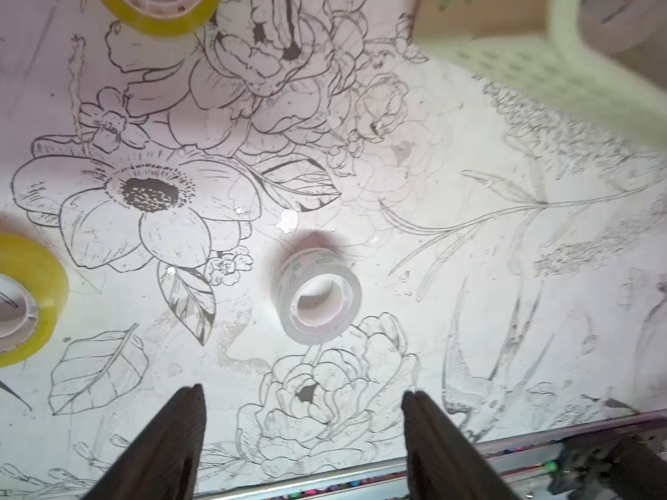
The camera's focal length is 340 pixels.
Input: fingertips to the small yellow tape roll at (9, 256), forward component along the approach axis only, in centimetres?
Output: Roughly 4.9 centimetres.
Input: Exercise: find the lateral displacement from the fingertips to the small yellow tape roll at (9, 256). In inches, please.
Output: Left by 4.5 inches.
